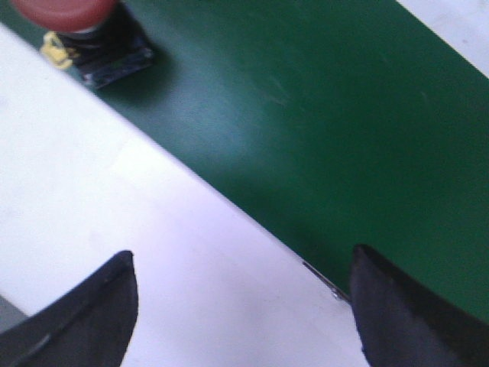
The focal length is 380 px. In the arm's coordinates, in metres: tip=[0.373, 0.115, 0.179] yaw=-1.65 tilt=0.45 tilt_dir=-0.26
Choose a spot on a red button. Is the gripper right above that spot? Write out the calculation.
Red button: pixel (59, 15)
Spot straight below the gripper: (230, 237)
Error right in the picture: about -0.051 m
Error up in the picture: about 0.073 m
Picture right, in the arm's axes = (cos(yaw), sin(yaw)) = (cos(-1.65), sin(-1.65)) = (-0.079, -0.997)
Picture up, in the arm's axes = (-sin(yaw), cos(yaw)) = (0.997, -0.079)
Move = error right * picture right + error up * picture up = -0.051 * (-0.079, -0.997) + 0.073 * (0.997, -0.079) = (0.077, 0.045) m
Target = tip + move = (0.373, 0.115) + (0.077, 0.045) = (0.450, 0.160) m
Length of the move = sqrt(0.077^2 + 0.045^2) = 0.089 m
Lined up (within 0.02 m)? 0.089 >= 0.02, so no
